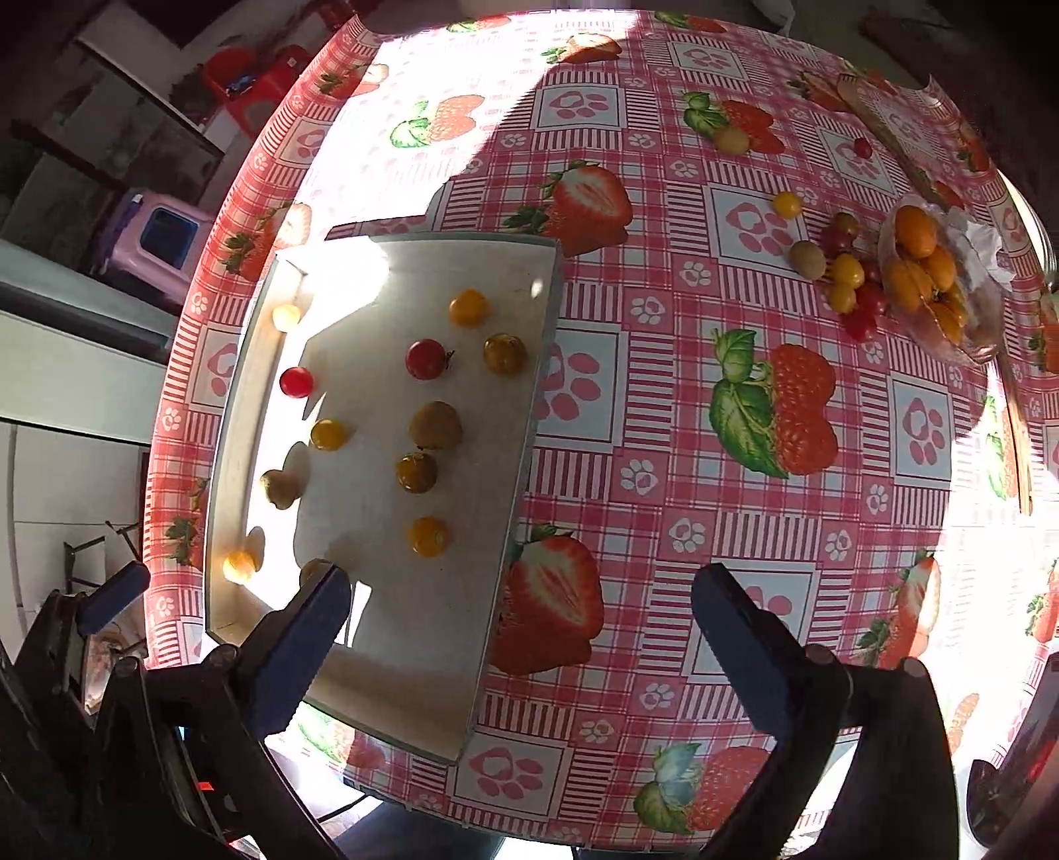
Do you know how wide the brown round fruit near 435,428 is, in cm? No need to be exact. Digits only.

3

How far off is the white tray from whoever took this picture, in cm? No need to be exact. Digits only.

21

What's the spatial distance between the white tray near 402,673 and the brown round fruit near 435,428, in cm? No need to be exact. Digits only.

15

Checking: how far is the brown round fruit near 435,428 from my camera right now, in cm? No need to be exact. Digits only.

20

